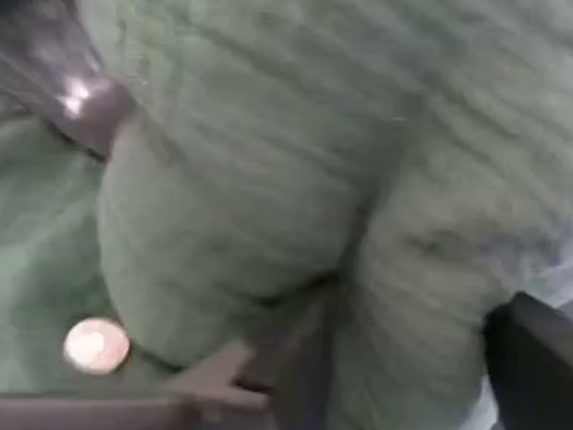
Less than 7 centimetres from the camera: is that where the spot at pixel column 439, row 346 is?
no
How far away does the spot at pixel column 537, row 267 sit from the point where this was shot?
roughly 7.9 centimetres
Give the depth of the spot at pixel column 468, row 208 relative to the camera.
roughly 7.2 centimetres
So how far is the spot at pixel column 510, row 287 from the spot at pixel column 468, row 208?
roughly 2.0 centimetres
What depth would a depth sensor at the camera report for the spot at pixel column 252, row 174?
roughly 8.6 centimetres
